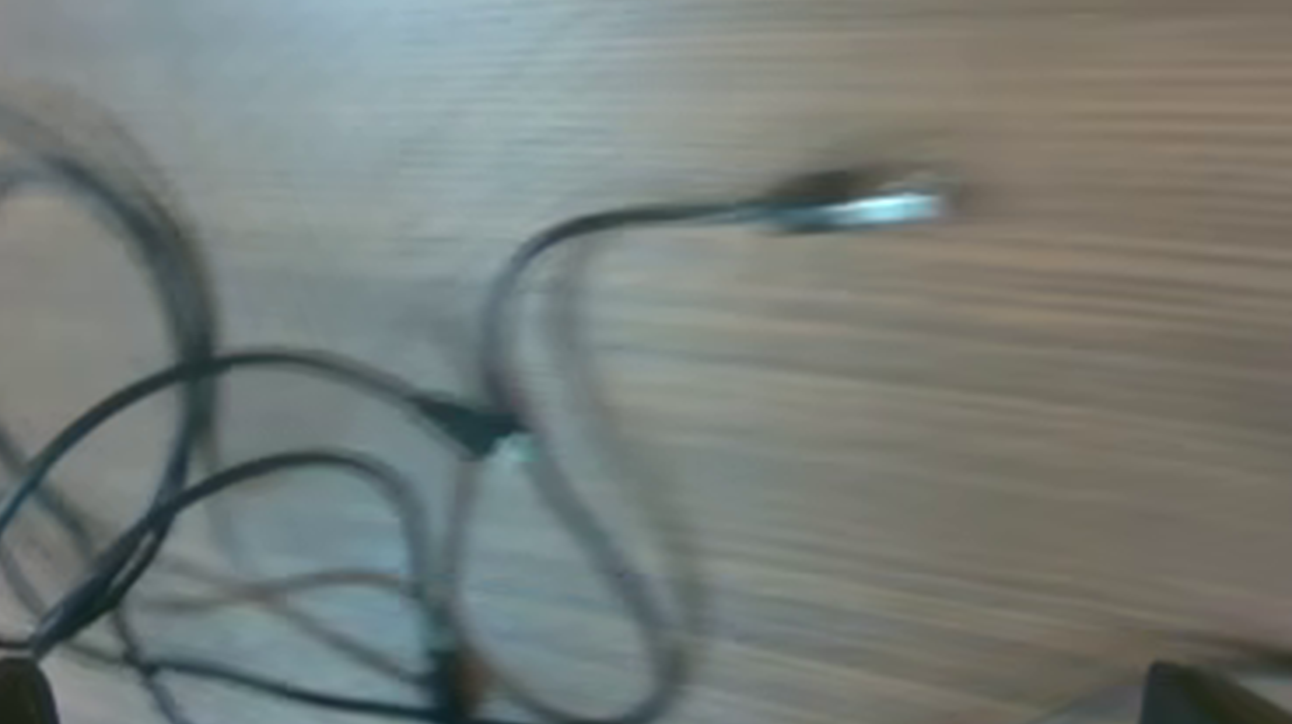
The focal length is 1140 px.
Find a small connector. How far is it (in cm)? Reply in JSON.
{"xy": [828, 201], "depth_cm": 21.7}
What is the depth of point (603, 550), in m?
0.258
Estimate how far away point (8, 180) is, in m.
0.304
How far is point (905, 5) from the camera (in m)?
0.203
